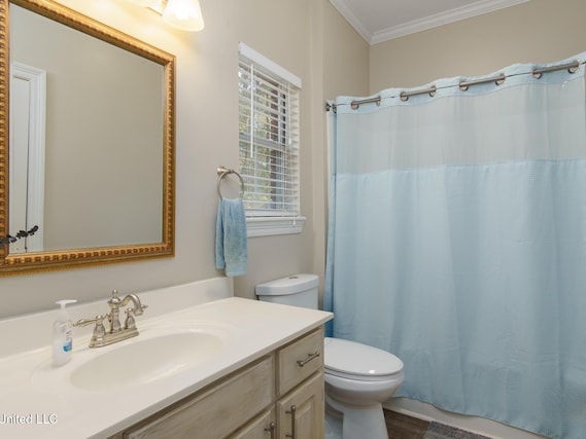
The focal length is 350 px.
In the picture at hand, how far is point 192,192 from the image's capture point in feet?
4.64

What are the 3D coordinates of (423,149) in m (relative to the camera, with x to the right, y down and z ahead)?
(0.75, -0.40, 1.98)

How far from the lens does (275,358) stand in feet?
3.38

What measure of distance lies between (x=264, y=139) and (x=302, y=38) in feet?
2.50

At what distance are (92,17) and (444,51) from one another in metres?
2.41

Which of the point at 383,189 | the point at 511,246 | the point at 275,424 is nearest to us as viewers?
the point at 275,424

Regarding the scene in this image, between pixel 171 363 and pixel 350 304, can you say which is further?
pixel 350 304

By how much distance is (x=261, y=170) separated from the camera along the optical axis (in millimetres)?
1904

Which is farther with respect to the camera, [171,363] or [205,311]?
[205,311]

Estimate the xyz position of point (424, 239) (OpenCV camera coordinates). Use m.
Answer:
(0.76, 0.11, 1.97)

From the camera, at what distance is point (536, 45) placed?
7.54 ft

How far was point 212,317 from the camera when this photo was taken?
1244 millimetres

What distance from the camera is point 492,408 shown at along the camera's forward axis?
1820 millimetres

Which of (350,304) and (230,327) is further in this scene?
(350,304)

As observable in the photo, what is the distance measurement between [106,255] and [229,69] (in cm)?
98

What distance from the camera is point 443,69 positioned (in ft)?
8.53

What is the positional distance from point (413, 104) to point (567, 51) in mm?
1150

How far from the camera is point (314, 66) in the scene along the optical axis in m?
2.24

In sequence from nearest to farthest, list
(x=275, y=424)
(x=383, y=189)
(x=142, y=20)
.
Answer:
1. (x=275, y=424)
2. (x=142, y=20)
3. (x=383, y=189)

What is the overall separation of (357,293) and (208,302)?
1.06 m

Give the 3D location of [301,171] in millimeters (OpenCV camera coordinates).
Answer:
(51, -301, 2140)

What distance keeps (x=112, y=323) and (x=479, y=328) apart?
5.80 ft

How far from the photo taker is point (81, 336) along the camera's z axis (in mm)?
1031
